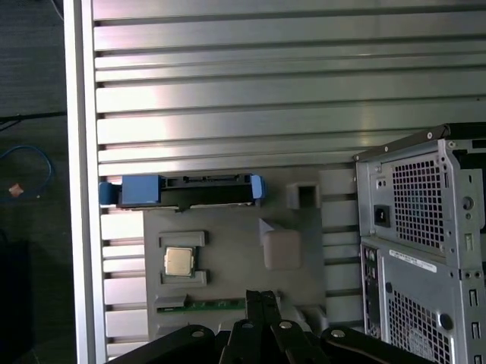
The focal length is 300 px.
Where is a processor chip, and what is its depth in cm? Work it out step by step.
Location: (179, 258)
Endpoints: (164, 262), (193, 262)
Apparent size = 193 − 164 = 29 px
Actual size ≈ 3.3 cm
Distance from the camera = focal length × actual size / apparent size = 300 × 3.3 / 29 = 34.1 cm
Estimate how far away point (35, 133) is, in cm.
120.5
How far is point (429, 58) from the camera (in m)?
0.386
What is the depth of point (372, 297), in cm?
33.7
